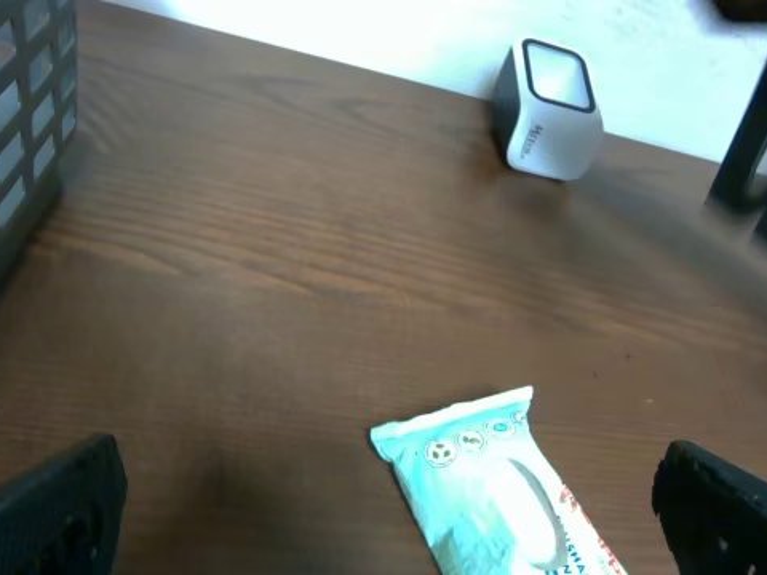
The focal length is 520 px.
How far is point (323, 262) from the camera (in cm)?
32.7
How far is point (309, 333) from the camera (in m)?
0.285
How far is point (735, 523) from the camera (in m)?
0.068
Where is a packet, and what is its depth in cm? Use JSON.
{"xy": [504, 521], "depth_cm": 20.5}
